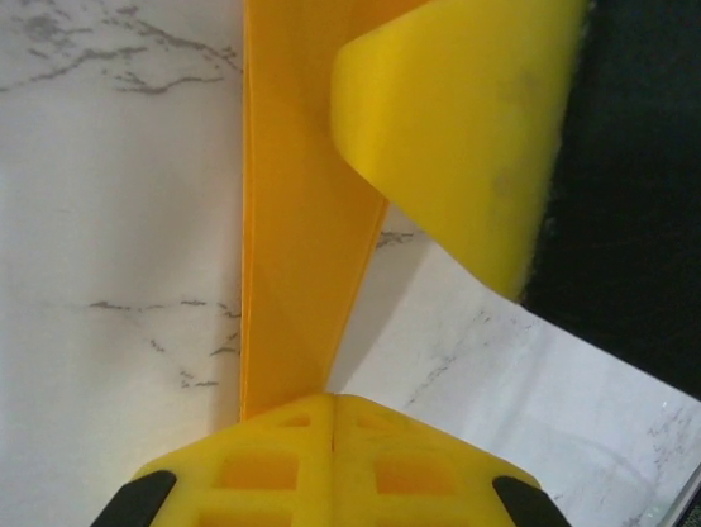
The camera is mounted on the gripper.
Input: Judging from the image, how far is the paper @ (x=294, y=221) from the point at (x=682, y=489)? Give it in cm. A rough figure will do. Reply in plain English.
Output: They're about 35cm apart.
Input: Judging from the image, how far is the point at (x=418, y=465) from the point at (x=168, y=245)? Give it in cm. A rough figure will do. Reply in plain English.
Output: They're about 5cm apart.
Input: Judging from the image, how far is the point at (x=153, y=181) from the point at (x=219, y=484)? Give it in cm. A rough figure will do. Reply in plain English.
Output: They're about 4cm apart.
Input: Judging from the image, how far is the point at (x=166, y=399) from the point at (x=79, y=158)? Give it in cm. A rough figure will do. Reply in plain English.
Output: They're about 4cm apart.
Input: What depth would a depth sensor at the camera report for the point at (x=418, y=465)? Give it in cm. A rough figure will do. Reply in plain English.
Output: About 7cm.
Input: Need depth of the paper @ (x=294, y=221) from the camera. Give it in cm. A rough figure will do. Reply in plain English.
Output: Close to 8cm.
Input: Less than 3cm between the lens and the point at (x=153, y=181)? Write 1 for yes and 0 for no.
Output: 0
